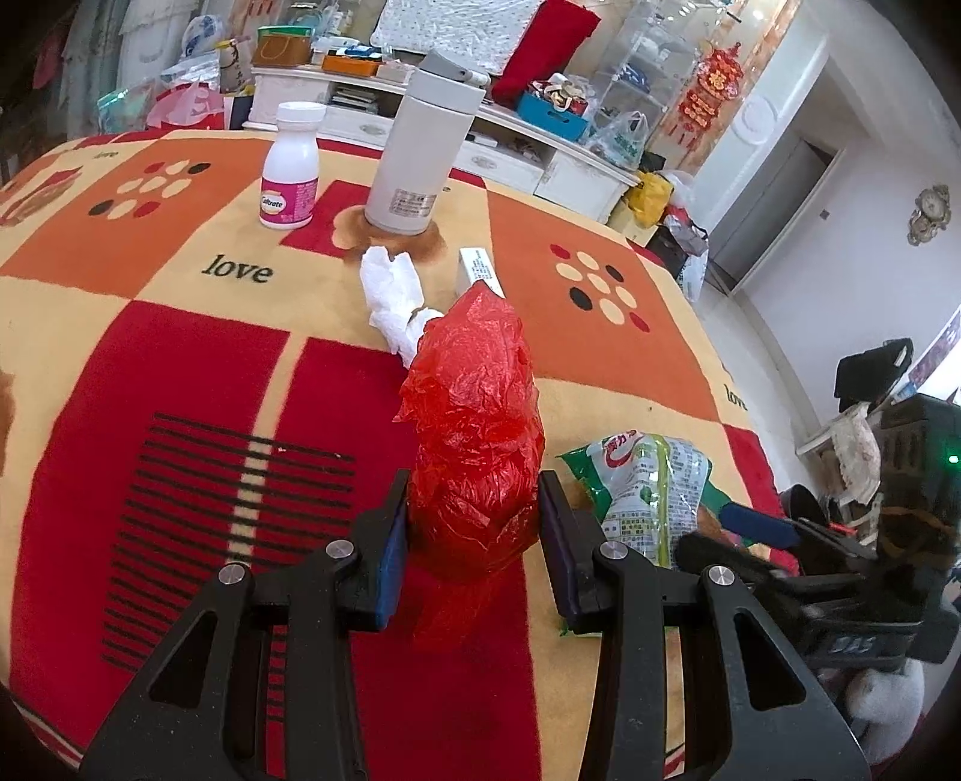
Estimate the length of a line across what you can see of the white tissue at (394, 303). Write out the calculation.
True size ≈ 3.6 cm
Edge pixels: (369, 318), (421, 288)
Apparent size = √((421 - 369)² + (318 - 288)²) = 60 px
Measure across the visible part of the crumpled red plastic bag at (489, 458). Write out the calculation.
True size ≈ 3.8 cm
Edge pixels: (413, 466), (543, 454)
Apparent size = √((543 - 413)² + (466 - 454)²) = 131 px
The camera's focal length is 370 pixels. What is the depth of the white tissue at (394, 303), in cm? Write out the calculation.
Distance from the camera = focal length × true size / apparent size = 370 × 3.6 / 60 = 22.2 cm
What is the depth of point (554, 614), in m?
0.16
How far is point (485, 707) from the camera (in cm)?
11.9
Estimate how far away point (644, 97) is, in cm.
121.0
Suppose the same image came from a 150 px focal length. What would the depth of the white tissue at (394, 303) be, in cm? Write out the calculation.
Distance from the camera = focal length × true size / apparent size = 150 × 3.6 / 60 = 9.0 cm
